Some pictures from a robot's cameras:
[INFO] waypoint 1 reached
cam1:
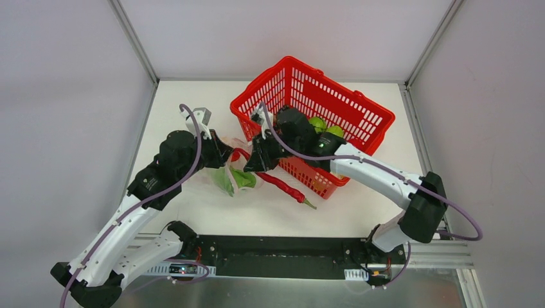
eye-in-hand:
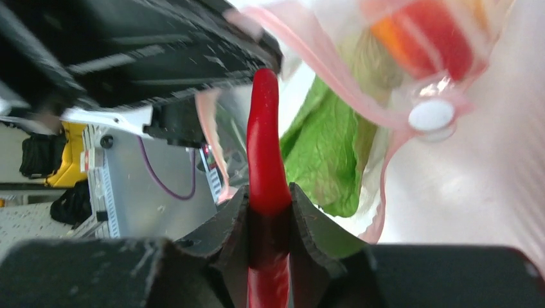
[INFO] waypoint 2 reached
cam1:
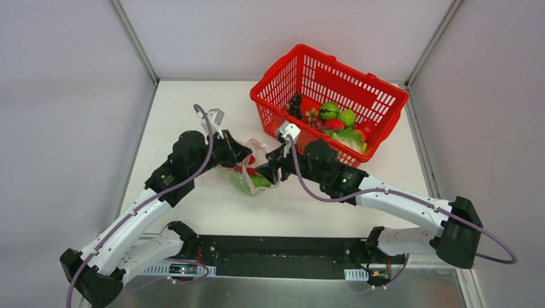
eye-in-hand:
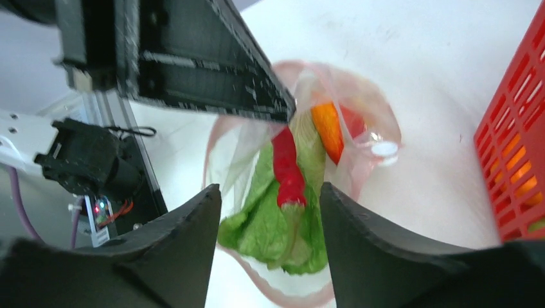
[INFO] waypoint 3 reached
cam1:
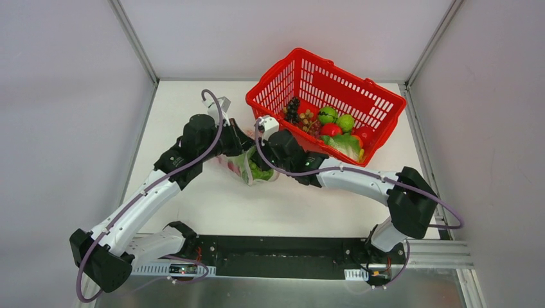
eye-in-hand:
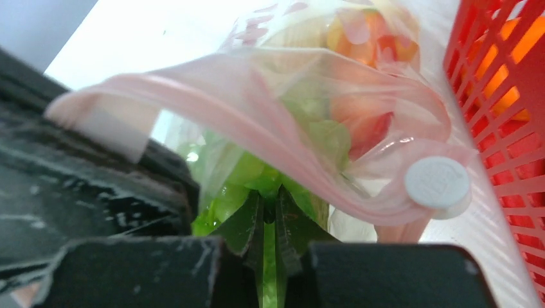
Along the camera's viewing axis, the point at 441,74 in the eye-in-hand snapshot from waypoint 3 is twenty-six centimetres out.
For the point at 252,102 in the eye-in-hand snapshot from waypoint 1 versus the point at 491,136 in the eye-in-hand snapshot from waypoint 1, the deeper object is the point at 491,136 in the eye-in-hand snapshot from waypoint 1.
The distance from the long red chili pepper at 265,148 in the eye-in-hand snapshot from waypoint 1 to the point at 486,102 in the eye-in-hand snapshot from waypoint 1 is twenty-nine centimetres.
